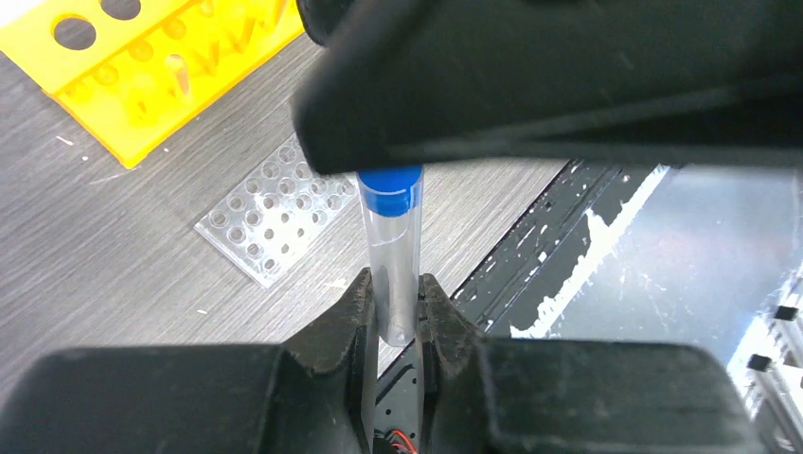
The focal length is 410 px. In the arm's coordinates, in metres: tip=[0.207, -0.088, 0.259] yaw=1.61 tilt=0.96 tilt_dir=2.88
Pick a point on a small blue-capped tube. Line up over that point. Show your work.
Small blue-capped tube: pixel (391, 186)
Where the gripper would land: (293, 256)
Gap right in the image ≈ -0.029 m, ignoring height (the point only appears right of the landing spot because of the viewpoint)
Gap up in the image ≈ 0.023 m
Image right, in the arm's axes = (cos(yaw), sin(yaw)) = (cos(1.61), sin(1.61)) = (-0.039, 0.999)
Image up, in the arm's axes = (-sin(yaw), cos(yaw)) = (-0.999, -0.039)
Move = gap right × image right + gap up × image up = -0.029 × (-0.039, 0.999) + 0.023 × (-0.999, -0.039) = (-0.022, -0.030) m
New position = tip + move = (0.207, -0.088) + (-0.022, -0.030) = (0.185, -0.118) m
Length of the move = √((-0.022)² + (-0.030)²) = 0.037 m
Lined up before moving (within 0.02 m)? 0.037 ≥ 0.02, so no
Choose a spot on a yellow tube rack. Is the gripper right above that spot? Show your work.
Yellow tube rack: pixel (176, 80)
Where the gripper would land: (293, 256)
Gap right in the image ≈ -0.090 m
Gap up in the image ≈ 0.125 m
Image right, in the arm's axes = (cos(yaw), sin(yaw)) = (cos(1.61), sin(1.61)) = (-0.039, 0.999)
Image up, in the arm's axes = (-sin(yaw), cos(yaw)) = (-0.999, -0.039)
Move = gap right × image right + gap up × image up = -0.090 × (-0.039, 0.999) + 0.125 × (-0.999, -0.039) = (-0.121, -0.095) m
New position = tip + move = (0.207, -0.088) + (-0.121, -0.095) = (0.086, -0.183) m
Length of the move = √((-0.121)² + (-0.095)²) = 0.154 m
Lined up (within 0.02 m)? 0.154 ≥ 0.02, so no
